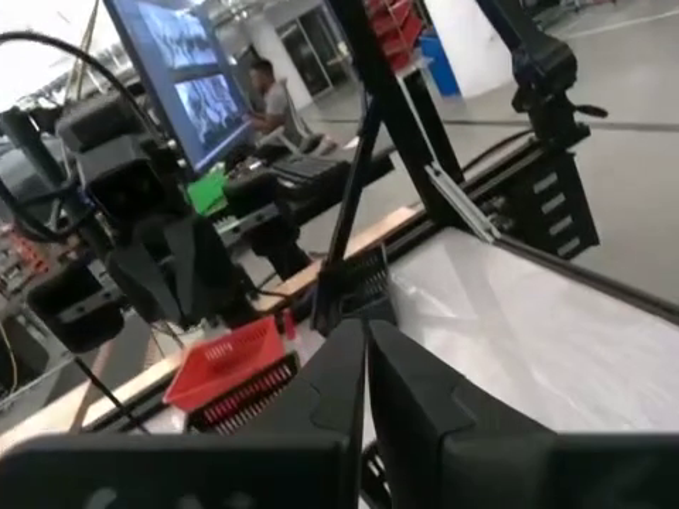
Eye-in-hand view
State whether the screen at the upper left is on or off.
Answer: Switched on
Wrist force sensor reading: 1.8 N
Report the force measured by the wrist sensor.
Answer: The wrist sensor measures a force of 1.8 N.
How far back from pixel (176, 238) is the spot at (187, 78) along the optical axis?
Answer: 65.0 cm
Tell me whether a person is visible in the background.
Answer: Yes, there is a person in the background.
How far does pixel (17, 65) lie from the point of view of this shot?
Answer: 387.8 cm
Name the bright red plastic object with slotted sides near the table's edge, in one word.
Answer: Basket
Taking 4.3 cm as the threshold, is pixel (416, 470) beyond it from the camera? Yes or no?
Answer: yes
